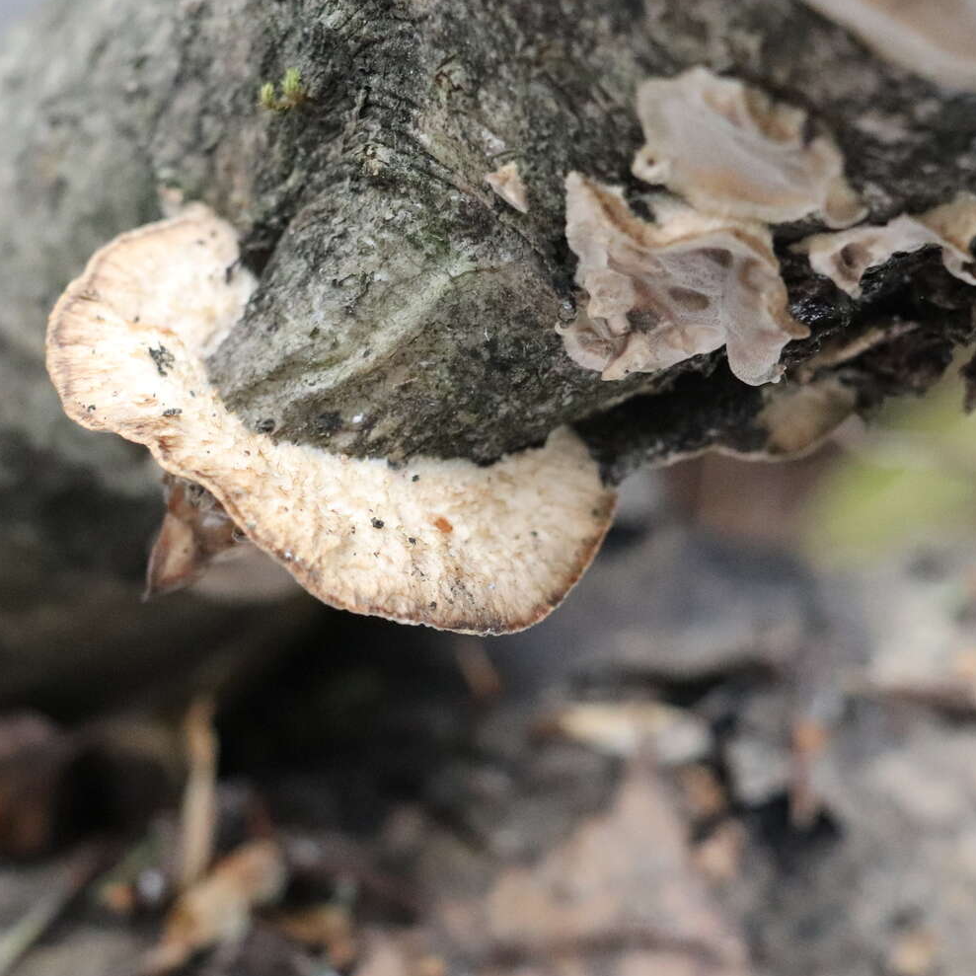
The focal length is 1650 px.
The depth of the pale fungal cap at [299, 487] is 114 mm.
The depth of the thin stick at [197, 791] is 179 mm.
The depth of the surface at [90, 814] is 196 mm.
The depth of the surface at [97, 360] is 113 mm.
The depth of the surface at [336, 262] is 117 mm.
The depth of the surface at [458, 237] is 114 mm.
